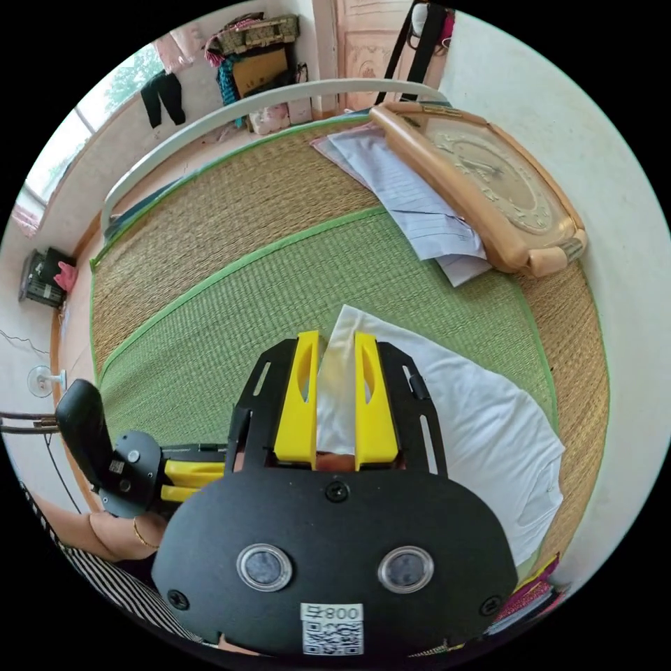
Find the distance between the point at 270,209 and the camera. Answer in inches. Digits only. 8.2
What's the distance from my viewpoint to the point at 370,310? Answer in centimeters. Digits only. 19.0
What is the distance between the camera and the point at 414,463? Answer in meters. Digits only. 0.055
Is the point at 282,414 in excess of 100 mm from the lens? No.
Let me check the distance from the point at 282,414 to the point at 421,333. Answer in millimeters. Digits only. 160
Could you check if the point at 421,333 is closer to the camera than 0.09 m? No.
